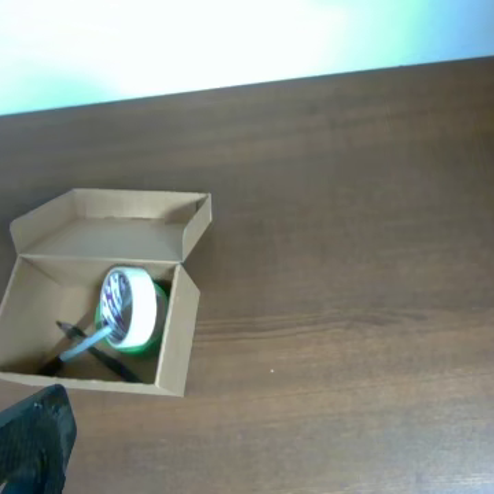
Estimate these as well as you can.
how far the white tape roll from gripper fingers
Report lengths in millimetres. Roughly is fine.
441 mm
